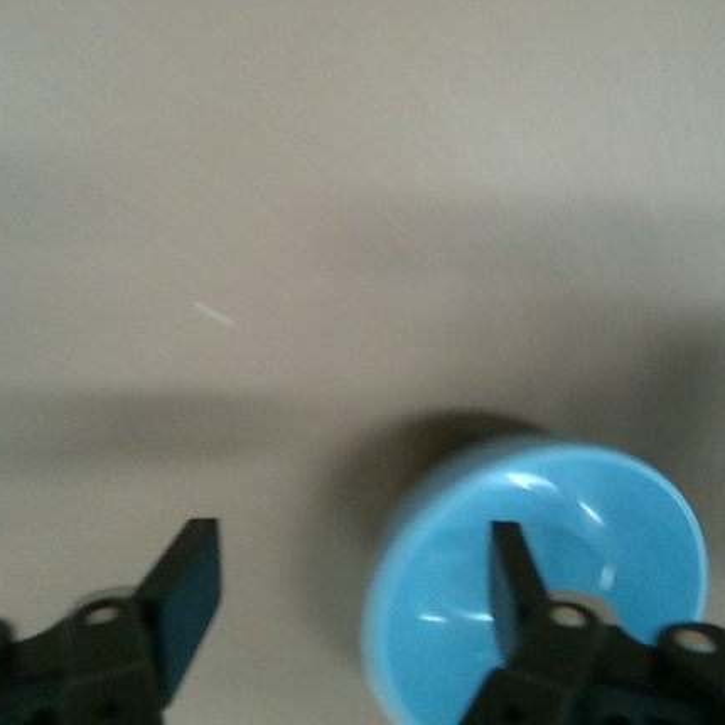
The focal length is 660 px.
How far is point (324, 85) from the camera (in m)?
0.230
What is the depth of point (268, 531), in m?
0.265
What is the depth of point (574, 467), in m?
0.250
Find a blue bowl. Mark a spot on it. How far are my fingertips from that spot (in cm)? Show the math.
Where the fingertips would meet: at (352, 574), depth ≈ 16.4 cm
Blue bowl: at (614, 535), depth ≈ 26.2 cm
Ahead = object depth − fingertip depth = 26.2 − 16.4 = 9.8 cm
Right of the fingertips ≈ 10.0 cm
Down from the fingertips ≈ 2.1 cm
Distance = √(ahead² + right² + down²) = √(9.8² + 10.0² + 2.1²) = 14.2 cm
